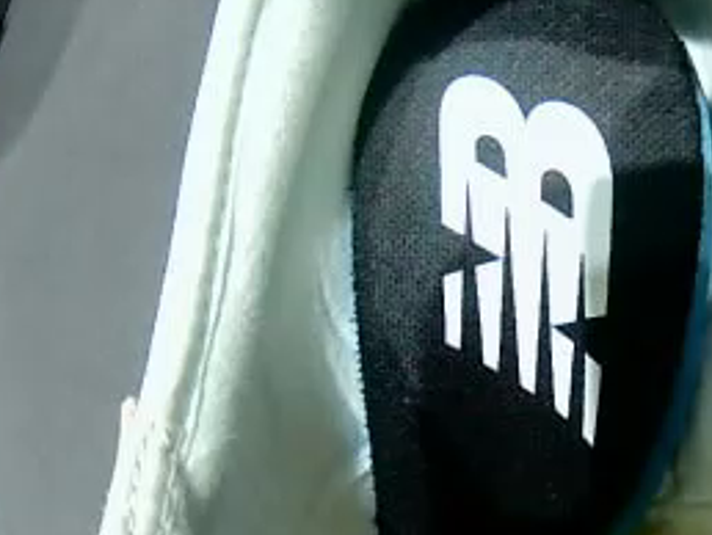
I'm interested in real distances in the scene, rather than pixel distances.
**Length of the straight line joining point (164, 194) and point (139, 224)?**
~1.6 centimeters

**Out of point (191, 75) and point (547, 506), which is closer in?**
Closer: point (547, 506)

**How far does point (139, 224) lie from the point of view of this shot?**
Close to 21.3 centimeters.

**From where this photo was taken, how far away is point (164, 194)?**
20.7 centimeters or so.

